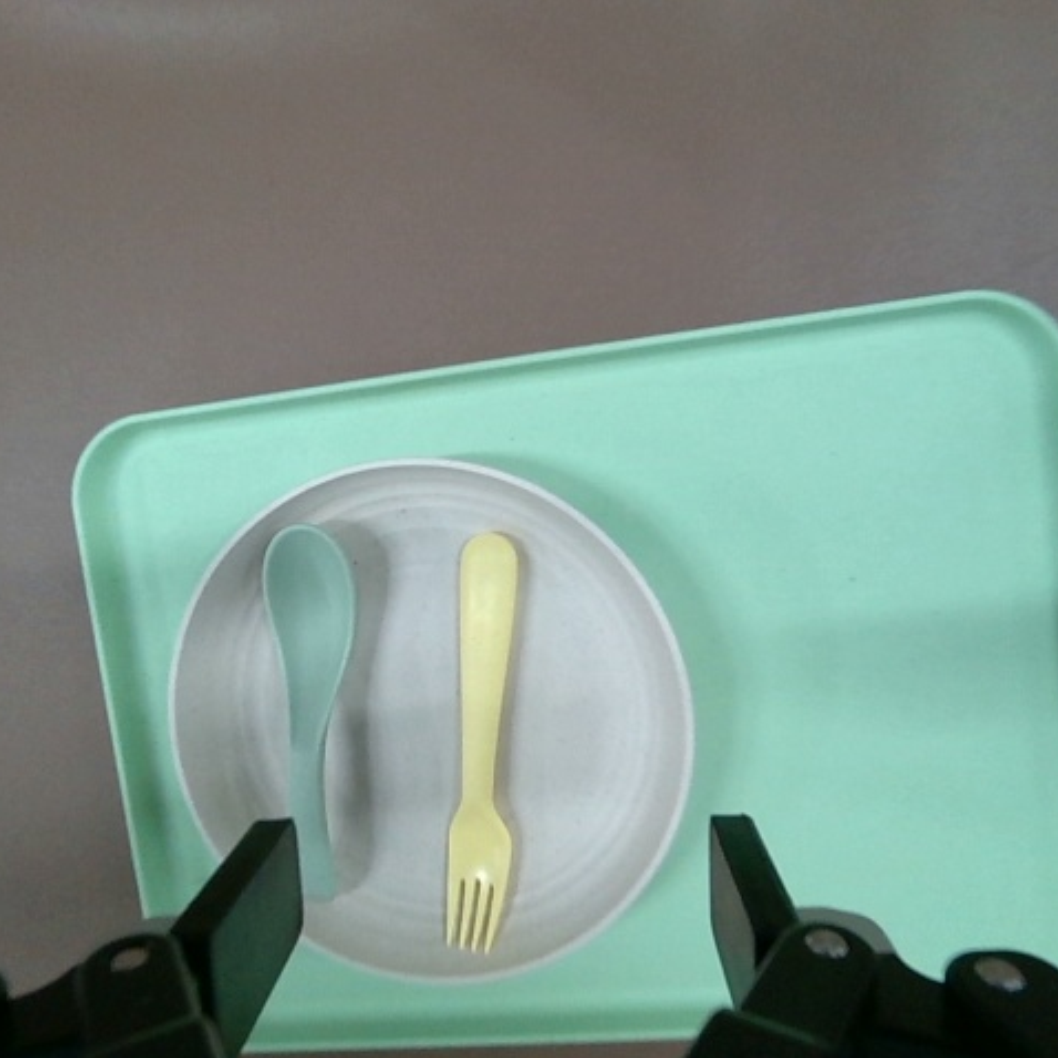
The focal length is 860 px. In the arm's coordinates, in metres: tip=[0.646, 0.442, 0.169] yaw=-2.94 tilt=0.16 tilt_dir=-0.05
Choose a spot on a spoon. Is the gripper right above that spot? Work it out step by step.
Spoon: pixel (306, 567)
Spot straight below the gripper: (597, 657)
Gap right in the image ≈ -0.110 m
Gap up in the image ≈ 0.035 m
Image right, in the arm's axes = (cos(yaw), sin(yaw)) = (cos(-2.94), sin(-2.94)) = (-0.980, -0.200)
Image up, in the arm's axes = (-sin(yaw), cos(yaw)) = (0.200, -0.980)
Move = gap right × image right + gap up × image up = -0.110 × (-0.980, -0.200) + 0.035 × (0.200, -0.980) = (0.115, -0.012) m
Goal = tip + move = (0.646, 0.442) + (0.115, -0.012) = (0.761, 0.430) m
Length of the move = √(0.115² + (-0.012)²) = 0.116 m
Lined up (within 0.02 m)? 0.116 ≥ 0.02, so no
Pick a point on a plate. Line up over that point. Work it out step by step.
Plate: pixel (596, 727)
Spot straight below the gripper: (597, 657)
Gap right in the image ≈ 0.000 m
Gap up in the image ≈ -0.026 m
Image right, in the arm's axes = (cos(yaw), sin(yaw)) = (cos(-2.94), sin(-2.94)) = (-0.980, -0.200)
Image up, in the arm's axes = (-sin(yaw), cos(yaw)) = (0.200, -0.980)
Move = gap right × image right + gap up × image up = 0.000 × (-0.980, -0.200) + (-0.026) × (0.200, -0.980) = (-0.005, 0.025) m
Goal = tip + move = (0.646, 0.442) + (-0.005, 0.025) = (0.641, 0.467) m
Length of the move = √((-0.005)² + 0.025²) = 0.025 m
Lined up before the move (within 0.02 m)? 0.025 ≥ 0.02, so no
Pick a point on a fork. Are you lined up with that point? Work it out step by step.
Fork: pixel (479, 839)
Spot straight below the gripper: (597, 657)
Gap right in the image ≈ -0.045 m
Gap up in the image ≈ -0.070 m
Image right, in the arm's axes = (cos(yaw), sin(yaw)) = (cos(-2.94), sin(-2.94)) = (-0.980, -0.200)
Image up, in the arm's axes = (-sin(yaw), cos(yaw)) = (0.200, -0.980)
Move = gap right × image right + gap up × image up = -0.045 × (-0.980, -0.200) + (-0.070) × (0.200, -0.980) = (0.030, 0.078) m
Goal = tip + move = (0.646, 0.442) + (0.030, 0.078) = (0.676, 0.520) m
Length of the move = √(0.030² + 0.078²) = 0.084 m
Lined up (within 0.02 m)? 0.084 ≥ 0.02, so no
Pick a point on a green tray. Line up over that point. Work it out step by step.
Green tray: pixel (848, 494)
Spot straight below the gripper: (597, 657)
Gap right in the image ≈ 0.091 m
Gap up in the image ≈ 0.062 m
Image right, in the arm's axes = (cos(yaw), sin(yaw)) = (cos(-2.94), sin(-2.94)) = (-0.980, -0.200)
Image up, in the arm's axes = (-sin(yaw), cos(yaw)) = (0.200, -0.980)
Move = gap right × image right + gap up × image up = 0.091 × (-0.980, -0.200) + 0.062 × (0.200, -0.980) = (-0.077, -0.079) m
Goal = tip + move = (0.646, 0.442) + (-0.077, -0.079) = (0.569, 0.363) m
Length of the move = √((-0.077)² + (-0.079)²) = 0.110 m
Lined up before the move (within 0.02 m)? 0.110 ≥ 0.02, so no
